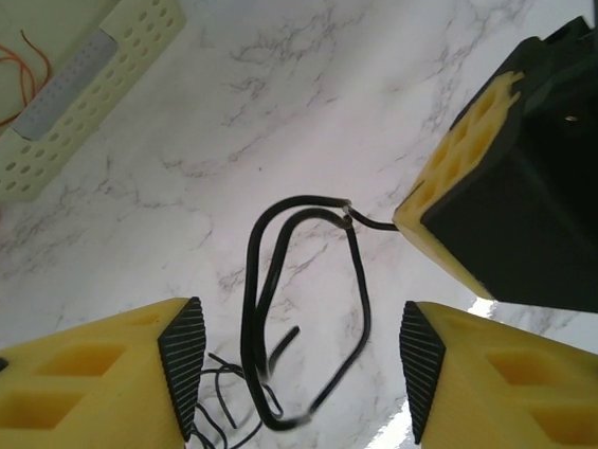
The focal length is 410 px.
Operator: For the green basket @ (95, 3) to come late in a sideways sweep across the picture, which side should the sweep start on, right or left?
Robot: right
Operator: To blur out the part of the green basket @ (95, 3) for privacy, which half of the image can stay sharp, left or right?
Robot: right
